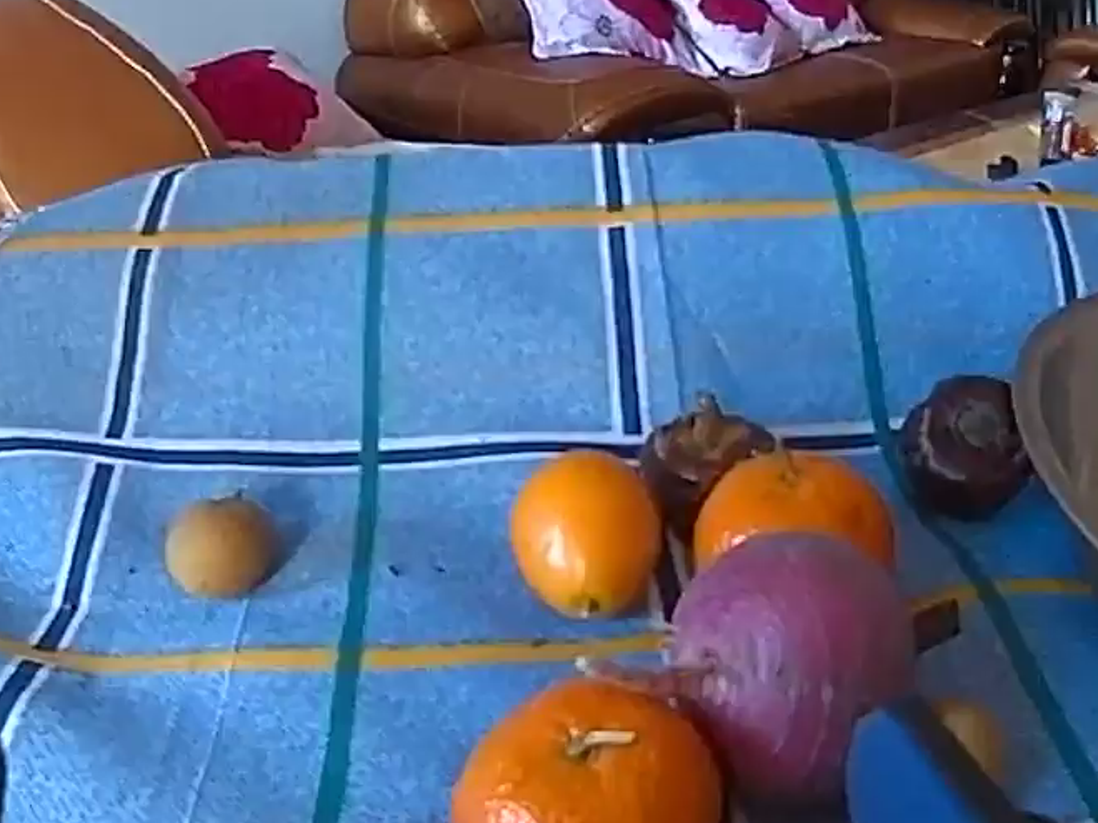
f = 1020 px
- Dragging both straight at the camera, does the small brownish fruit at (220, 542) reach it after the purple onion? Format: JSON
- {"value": "yes"}
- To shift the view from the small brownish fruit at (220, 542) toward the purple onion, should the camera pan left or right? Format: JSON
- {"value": "right"}
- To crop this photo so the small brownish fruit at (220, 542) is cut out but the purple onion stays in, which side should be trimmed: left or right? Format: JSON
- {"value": "left"}
